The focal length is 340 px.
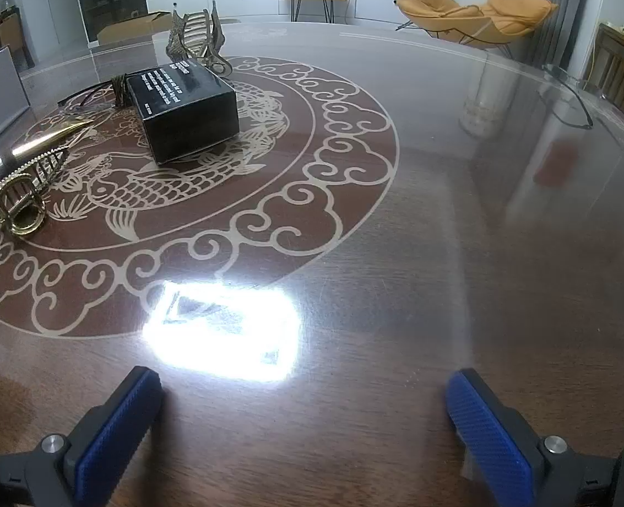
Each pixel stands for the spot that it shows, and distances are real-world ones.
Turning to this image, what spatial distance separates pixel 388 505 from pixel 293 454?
38mm

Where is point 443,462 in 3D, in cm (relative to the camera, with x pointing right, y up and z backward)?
(4.8, -7.5, -9.8)

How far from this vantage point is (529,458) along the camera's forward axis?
0.06m

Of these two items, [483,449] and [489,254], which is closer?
[483,449]

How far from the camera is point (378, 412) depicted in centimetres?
11.1

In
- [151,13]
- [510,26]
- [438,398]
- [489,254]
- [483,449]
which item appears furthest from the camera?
[151,13]

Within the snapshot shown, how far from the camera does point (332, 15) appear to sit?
2.17m

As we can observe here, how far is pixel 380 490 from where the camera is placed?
92mm

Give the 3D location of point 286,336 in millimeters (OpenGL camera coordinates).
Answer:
(-10, -32, -129)

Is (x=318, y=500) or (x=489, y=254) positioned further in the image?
(x=489, y=254)

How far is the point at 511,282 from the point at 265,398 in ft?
0.42

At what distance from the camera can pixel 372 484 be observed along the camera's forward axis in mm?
94

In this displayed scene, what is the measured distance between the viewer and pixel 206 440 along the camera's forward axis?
0.10 meters

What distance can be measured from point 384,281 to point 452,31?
2029 millimetres

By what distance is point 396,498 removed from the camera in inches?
3.55

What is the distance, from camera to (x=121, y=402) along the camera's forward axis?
8.3 cm

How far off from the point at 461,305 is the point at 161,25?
9.878ft
